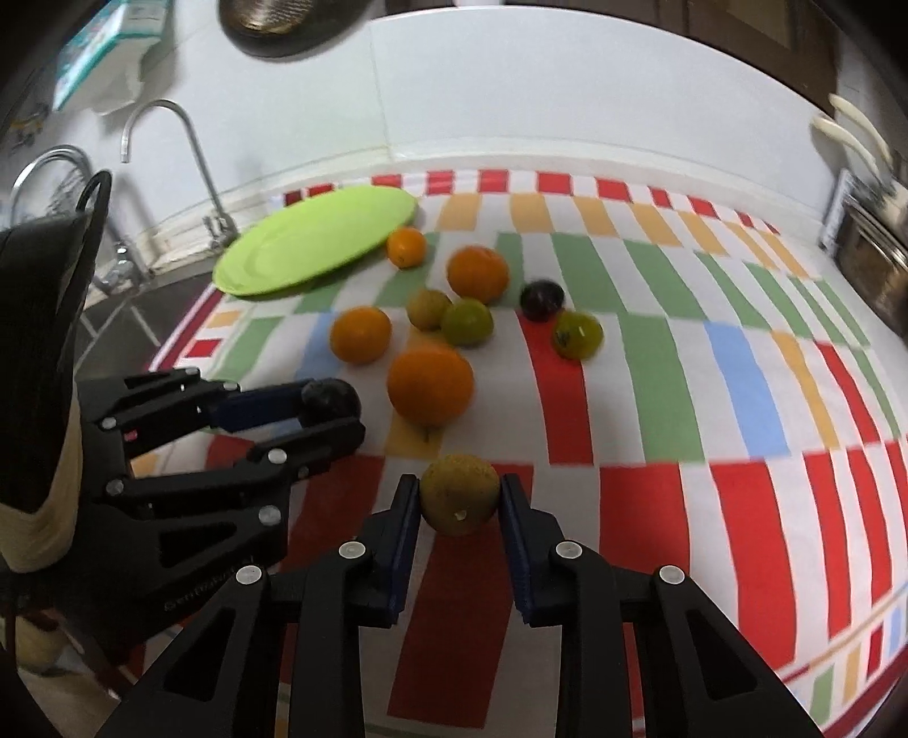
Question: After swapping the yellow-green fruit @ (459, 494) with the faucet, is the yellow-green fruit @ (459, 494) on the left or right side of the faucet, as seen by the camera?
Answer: Left

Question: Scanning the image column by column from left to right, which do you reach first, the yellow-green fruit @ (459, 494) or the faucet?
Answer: The faucet

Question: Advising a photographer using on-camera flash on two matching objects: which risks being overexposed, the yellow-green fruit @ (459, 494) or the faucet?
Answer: The yellow-green fruit

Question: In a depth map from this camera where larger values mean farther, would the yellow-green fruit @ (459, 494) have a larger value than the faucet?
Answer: No

